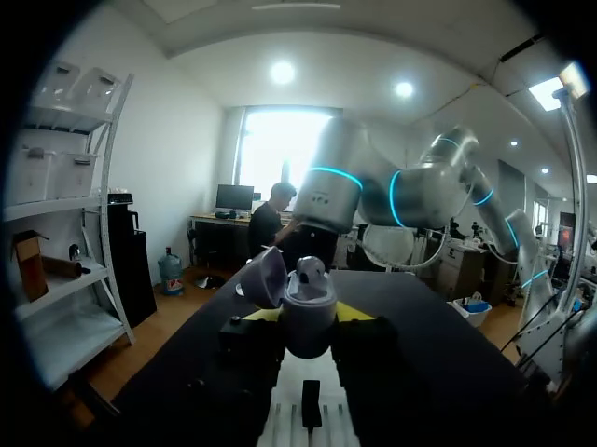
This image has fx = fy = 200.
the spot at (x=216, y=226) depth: 2628 mm
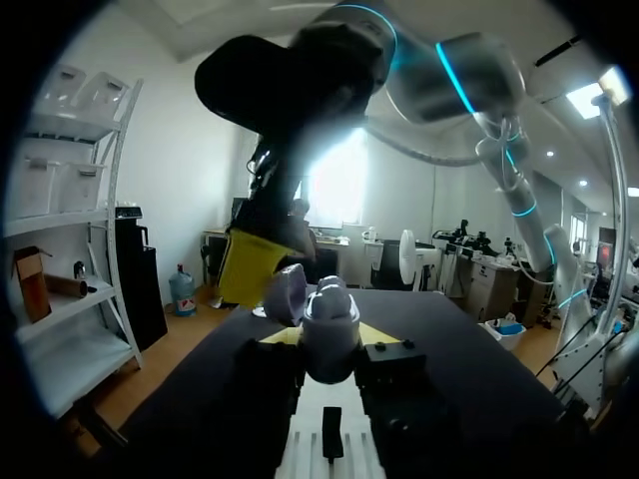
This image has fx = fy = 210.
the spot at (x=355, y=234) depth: 2628 mm
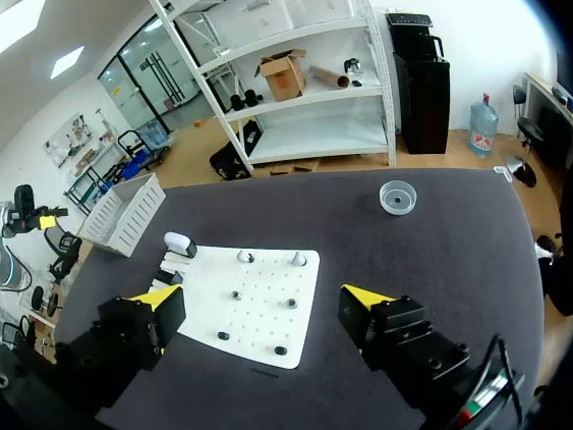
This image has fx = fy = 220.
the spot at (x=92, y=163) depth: 2881 mm
